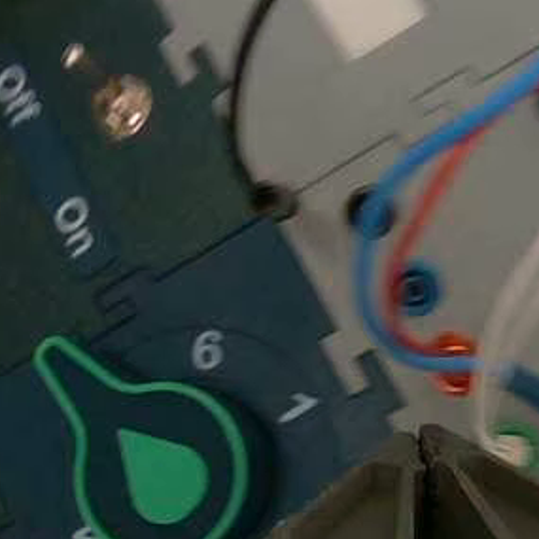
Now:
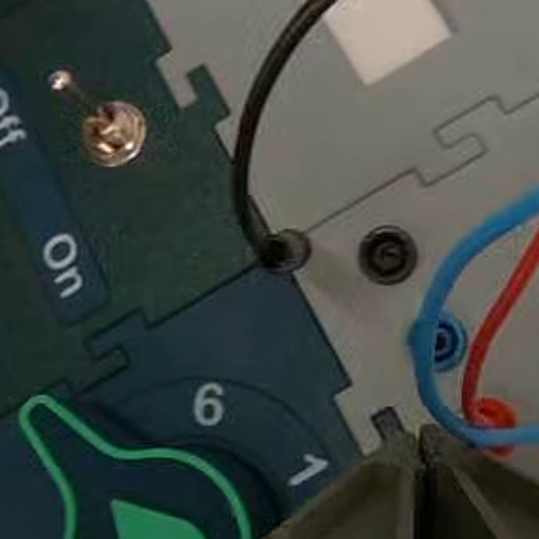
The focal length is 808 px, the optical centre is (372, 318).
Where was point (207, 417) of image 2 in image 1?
[205, 361]
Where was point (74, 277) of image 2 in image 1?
[85, 237]
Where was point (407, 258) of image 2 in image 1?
[388, 215]
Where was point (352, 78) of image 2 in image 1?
[341, 54]
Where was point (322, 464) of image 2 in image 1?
[311, 402]
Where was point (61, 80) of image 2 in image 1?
[73, 57]
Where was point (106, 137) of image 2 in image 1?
[116, 108]
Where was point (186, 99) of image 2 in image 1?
[187, 76]
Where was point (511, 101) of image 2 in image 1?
[482, 72]
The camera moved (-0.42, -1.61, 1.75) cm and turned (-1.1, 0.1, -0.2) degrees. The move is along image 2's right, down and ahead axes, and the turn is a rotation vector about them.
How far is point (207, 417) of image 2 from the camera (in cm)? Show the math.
Match in image 1: (205, 361)
Lens distortion: small
Without the rotation = (205, 361) rotated by (1.1, -0.1, 0.2) degrees = (204, 345)
Parallax in y = 345 − 417 = -72 px
Pixels from centre = 345 − 318 = 27 px
Depth = (focal length × move down − pixels from centre × move ahead) / parallax = (808 × (-1.61) − 27 × 1.75) / (-72) = (-1300.88 − 47.25) / (-72) = -1348.13 / (-72) = 18.7 cm
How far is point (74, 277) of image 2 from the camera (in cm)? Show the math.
Match in image 1: (85, 237)
Lens distortion: small
Without the rotation = (85, 237) rotated by (1.1, -0.1, 0.2) degrees = (83, 220)
Parallax in y = 220 − 277 = -57 px
Pixels from centre = 220 − 318 = -98 px
Depth = (focal length × move down − pixels from centre × move ahead) / parallax = (808 × (-1.61) − (-98) × 1.75) / (-57) = (-1300.88 − (-171.5)) / (-57) = -1129.38 / (-57) = 19.8 cm
